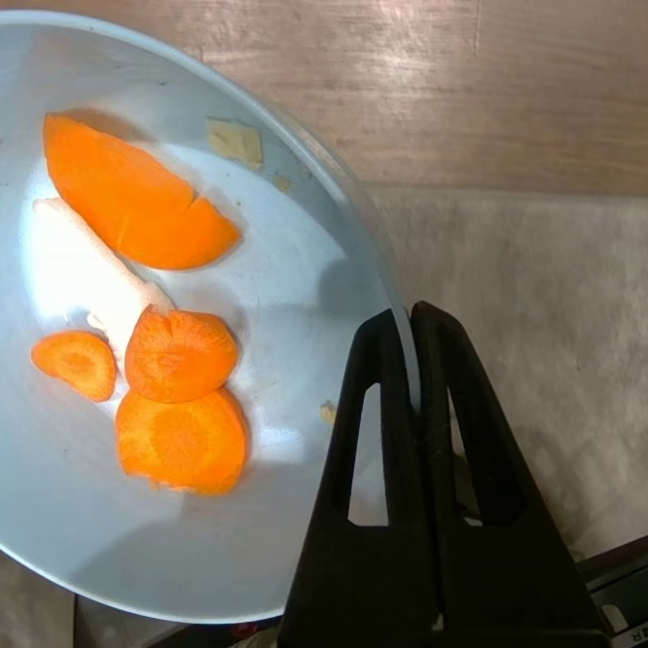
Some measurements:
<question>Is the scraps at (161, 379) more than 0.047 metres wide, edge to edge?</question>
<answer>No</answer>
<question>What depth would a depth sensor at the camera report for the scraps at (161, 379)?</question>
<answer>Roughly 0.143 metres</answer>
